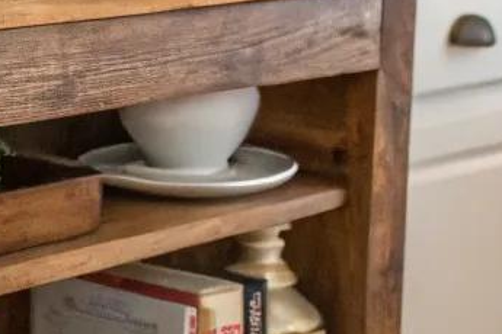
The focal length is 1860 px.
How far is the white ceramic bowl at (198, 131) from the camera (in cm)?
177.4
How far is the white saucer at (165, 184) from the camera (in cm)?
176.2
